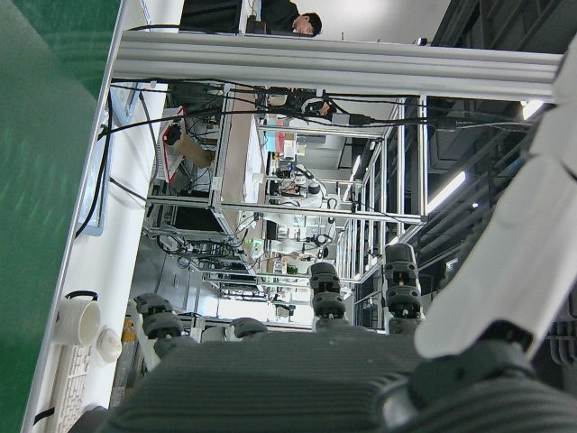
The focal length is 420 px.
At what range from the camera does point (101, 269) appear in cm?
96.2

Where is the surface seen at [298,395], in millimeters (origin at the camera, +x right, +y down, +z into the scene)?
(2, 36, 85)

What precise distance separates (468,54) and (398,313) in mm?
477

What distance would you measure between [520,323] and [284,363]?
4.9 centimetres

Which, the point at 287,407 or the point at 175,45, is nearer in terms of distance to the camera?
the point at 287,407

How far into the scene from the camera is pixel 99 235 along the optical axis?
89.4 centimetres

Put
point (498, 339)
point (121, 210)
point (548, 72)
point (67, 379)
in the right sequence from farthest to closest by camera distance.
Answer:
point (121, 210)
point (67, 379)
point (548, 72)
point (498, 339)

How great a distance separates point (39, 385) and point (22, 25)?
26.2 cm

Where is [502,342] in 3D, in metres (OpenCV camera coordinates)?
(0.040, 0.023, 0.078)

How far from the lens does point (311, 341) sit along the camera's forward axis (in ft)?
0.35

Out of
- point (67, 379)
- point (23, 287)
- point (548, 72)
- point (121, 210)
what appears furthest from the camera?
point (121, 210)

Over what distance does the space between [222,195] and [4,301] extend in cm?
206.3

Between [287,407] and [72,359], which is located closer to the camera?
[287,407]

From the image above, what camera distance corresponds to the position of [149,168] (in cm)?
124.9

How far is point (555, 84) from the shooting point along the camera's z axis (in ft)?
0.31

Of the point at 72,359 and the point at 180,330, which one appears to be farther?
the point at 72,359

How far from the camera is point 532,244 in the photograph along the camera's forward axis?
0.08 metres

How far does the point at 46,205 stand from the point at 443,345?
31.6cm

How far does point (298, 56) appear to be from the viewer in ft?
1.84

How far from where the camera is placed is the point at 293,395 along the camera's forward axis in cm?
8.5

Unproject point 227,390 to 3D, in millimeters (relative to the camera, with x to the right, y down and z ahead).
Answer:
(-13, 35, 86)

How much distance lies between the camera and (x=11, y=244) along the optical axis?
0.899ft
